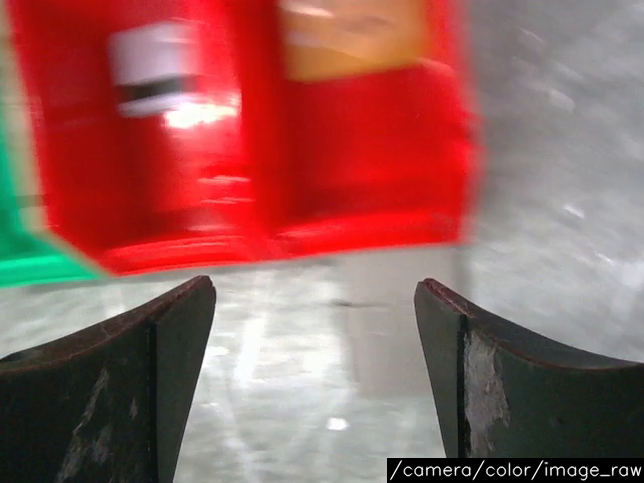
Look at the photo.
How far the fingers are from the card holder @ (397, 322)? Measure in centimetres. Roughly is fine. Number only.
14

